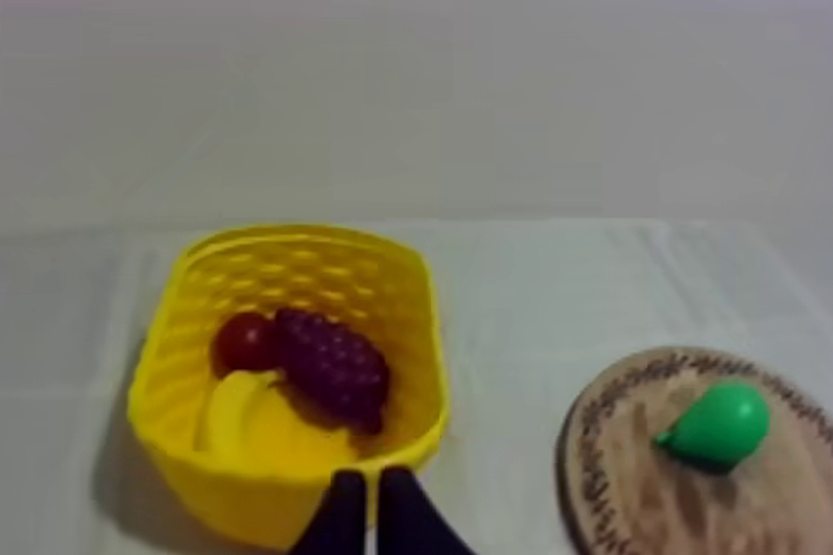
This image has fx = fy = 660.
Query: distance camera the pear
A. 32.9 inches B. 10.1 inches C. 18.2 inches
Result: C
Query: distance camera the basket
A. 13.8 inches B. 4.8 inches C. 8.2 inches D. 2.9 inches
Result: A
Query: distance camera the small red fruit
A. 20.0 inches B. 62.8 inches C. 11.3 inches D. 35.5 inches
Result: A
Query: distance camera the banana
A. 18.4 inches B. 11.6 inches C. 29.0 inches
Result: A
